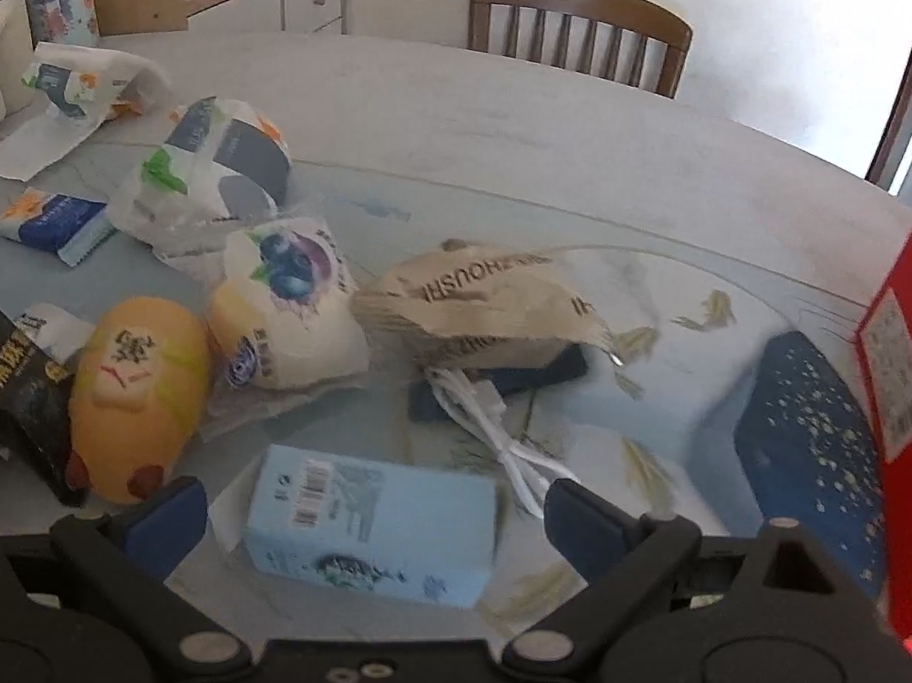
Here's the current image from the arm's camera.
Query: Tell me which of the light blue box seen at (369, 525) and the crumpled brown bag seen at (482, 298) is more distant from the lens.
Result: the crumpled brown bag
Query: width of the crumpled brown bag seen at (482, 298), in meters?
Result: about 0.045 meters
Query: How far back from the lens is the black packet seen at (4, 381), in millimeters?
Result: about 172 millimeters
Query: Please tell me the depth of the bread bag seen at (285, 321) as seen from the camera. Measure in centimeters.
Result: about 19.8 centimeters
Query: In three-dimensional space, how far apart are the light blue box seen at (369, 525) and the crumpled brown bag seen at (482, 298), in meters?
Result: about 0.080 meters
